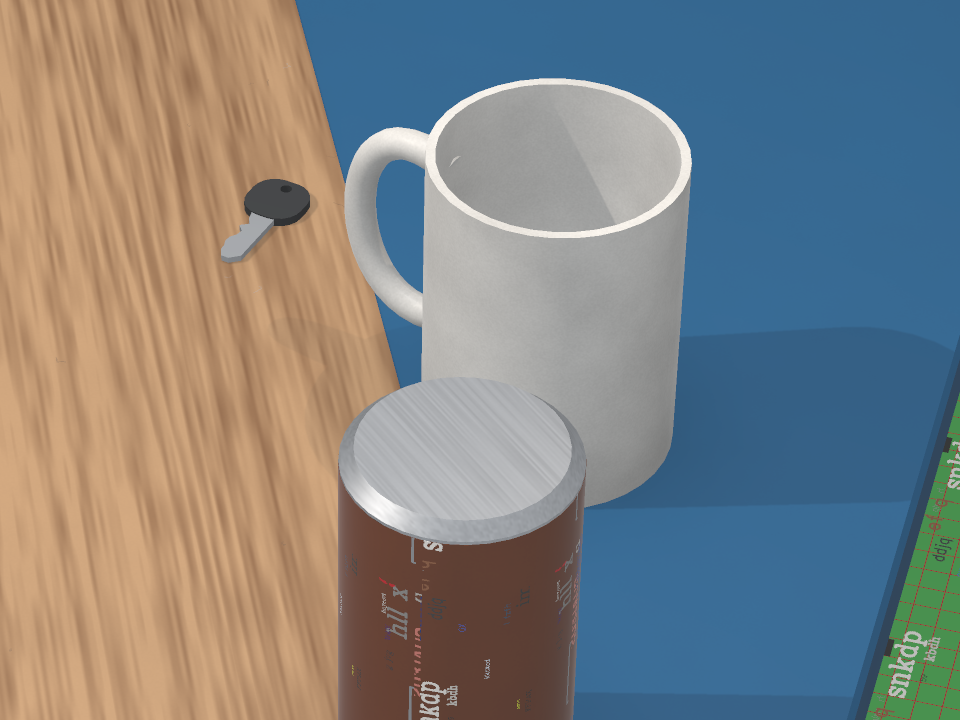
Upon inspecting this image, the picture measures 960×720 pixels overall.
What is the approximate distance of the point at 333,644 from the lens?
46.05 inches

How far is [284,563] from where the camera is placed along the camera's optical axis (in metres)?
1.196

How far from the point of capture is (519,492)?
1.040m

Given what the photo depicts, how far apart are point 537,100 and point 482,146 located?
0.022 m

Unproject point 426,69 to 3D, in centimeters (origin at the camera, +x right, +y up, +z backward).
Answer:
(-1.9, 10.2, -139.5)

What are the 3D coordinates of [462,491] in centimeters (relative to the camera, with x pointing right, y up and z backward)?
(-0.5, -3.4, -104.0)

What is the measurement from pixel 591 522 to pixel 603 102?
0.421ft

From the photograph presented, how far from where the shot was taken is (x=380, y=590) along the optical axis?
1052mm

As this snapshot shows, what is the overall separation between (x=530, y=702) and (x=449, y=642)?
3.7 centimetres

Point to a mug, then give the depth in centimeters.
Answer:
(547, 287), 116.2 centimeters

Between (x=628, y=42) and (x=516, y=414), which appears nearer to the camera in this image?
(x=516, y=414)

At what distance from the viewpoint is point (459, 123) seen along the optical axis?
47.25 inches

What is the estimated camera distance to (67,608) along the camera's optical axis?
1.179 metres

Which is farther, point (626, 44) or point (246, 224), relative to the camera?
point (626, 44)

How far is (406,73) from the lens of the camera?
139.3 cm

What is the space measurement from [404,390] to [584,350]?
0.120 meters

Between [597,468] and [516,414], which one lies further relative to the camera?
[597,468]

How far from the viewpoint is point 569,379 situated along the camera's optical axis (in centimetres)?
118.5
